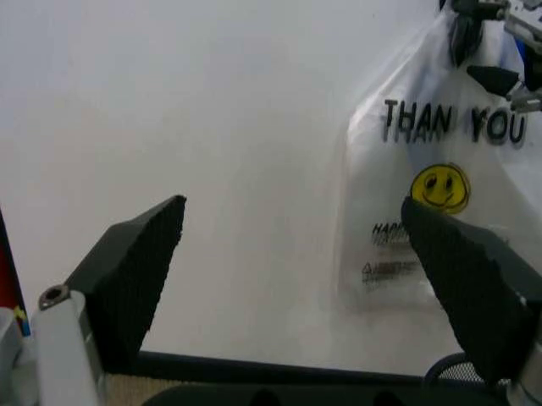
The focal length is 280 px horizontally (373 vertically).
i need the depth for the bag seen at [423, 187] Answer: 17.4 inches
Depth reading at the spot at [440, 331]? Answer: 21.1 inches
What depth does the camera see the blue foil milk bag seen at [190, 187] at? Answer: not visible
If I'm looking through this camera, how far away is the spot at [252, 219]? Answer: 19.4 inches
